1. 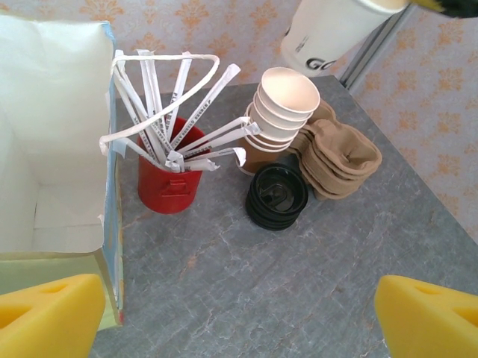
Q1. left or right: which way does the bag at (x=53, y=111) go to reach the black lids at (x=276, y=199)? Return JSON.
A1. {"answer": "right"}

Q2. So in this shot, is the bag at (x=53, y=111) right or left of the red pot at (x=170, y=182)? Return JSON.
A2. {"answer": "left"}

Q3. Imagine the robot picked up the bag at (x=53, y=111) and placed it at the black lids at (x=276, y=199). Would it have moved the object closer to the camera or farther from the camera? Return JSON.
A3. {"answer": "farther"}

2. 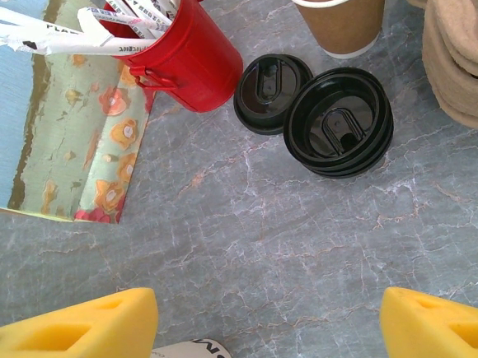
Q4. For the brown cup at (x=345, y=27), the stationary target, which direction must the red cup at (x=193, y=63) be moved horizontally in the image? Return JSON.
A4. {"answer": "right"}

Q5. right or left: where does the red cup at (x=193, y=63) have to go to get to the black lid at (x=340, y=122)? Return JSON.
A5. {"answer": "right"}

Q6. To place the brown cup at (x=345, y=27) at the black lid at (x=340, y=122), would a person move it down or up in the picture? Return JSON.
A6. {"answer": "down"}

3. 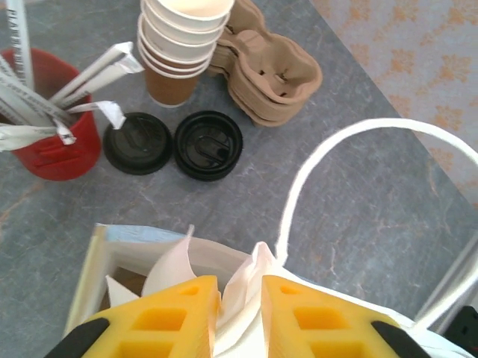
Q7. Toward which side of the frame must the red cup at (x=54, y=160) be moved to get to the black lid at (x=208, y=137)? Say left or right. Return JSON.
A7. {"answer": "right"}

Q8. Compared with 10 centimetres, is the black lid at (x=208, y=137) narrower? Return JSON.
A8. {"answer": true}

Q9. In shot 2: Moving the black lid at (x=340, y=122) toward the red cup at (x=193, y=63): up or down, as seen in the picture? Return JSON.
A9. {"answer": "up"}

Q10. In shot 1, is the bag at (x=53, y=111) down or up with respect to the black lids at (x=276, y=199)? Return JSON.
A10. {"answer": "up"}

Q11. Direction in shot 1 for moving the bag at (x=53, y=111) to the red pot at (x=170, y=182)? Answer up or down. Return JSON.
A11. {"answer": "down"}

